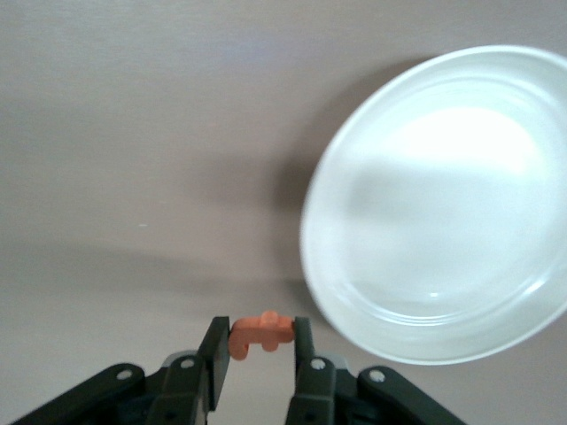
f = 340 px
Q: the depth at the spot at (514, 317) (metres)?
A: approximately 0.235 m
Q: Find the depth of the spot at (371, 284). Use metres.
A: approximately 0.227 m
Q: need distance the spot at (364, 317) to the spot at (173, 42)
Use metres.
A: approximately 0.200 m
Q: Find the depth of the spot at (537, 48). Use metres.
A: approximately 0.195 m
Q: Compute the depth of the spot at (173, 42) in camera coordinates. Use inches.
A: approximately 7.1 in
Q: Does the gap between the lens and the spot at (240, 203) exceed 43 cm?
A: no
